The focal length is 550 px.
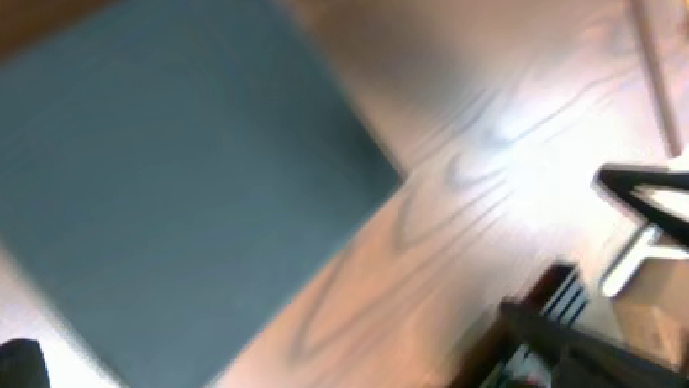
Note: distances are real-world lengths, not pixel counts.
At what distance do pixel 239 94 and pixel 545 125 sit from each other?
1.524ft

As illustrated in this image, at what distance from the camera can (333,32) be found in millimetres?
463

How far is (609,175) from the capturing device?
0.30 meters

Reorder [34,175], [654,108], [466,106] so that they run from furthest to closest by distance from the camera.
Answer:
[654,108] → [466,106] → [34,175]

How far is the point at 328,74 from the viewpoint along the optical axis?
346 millimetres

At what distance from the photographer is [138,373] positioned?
26.6cm

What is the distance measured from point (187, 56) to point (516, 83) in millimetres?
442

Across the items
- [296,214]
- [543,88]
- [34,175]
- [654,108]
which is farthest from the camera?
[654,108]

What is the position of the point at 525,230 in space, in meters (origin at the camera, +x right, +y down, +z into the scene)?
(0.203, 0.041, 0.642)

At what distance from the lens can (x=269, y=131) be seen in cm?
32.1

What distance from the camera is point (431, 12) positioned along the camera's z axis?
53.9cm

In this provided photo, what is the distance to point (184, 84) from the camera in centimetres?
28.7

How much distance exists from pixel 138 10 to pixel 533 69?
50.1 cm

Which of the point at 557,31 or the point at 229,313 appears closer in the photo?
the point at 229,313

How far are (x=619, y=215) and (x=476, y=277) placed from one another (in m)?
0.31

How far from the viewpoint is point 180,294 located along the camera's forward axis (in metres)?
0.28

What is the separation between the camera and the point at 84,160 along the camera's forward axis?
254 mm

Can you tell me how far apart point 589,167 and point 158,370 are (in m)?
0.62

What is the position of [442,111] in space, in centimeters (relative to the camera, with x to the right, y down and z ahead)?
(9.6, -8.2, 55.1)

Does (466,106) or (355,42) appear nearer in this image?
(355,42)

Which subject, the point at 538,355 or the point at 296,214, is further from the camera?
the point at 296,214

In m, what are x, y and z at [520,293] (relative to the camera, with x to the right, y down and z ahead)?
(0.195, 0.111, 0.635)

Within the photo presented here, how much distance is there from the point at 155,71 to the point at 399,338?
0.34m
